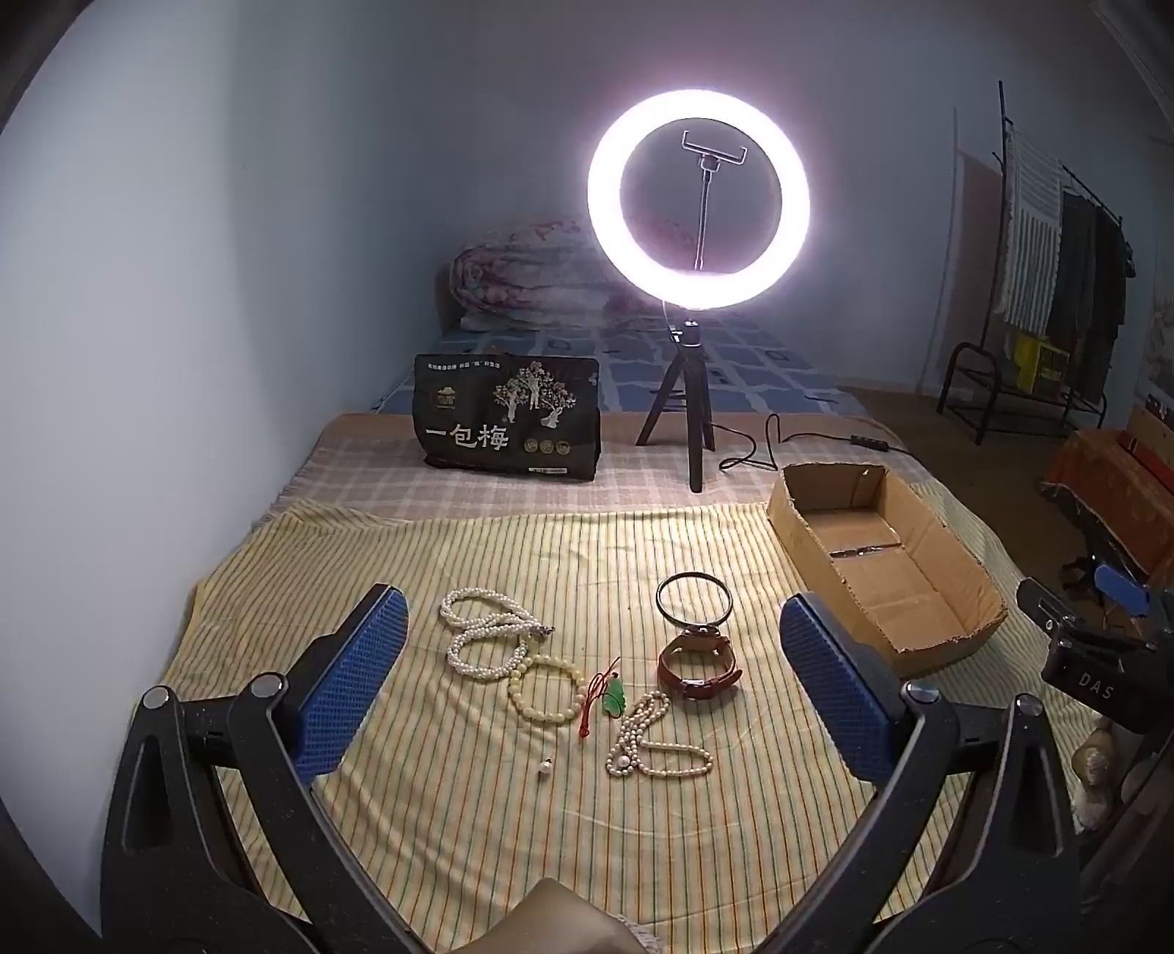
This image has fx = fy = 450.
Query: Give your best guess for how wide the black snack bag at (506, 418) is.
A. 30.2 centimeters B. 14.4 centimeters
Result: B
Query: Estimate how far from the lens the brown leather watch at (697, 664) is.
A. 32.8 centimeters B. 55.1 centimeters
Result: A
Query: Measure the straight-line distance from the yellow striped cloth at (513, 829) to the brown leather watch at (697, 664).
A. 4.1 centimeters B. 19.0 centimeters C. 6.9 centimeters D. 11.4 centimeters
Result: B
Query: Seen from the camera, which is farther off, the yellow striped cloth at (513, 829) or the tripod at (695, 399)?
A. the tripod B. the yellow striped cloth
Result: A
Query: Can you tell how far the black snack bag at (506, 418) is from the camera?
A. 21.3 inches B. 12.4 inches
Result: A
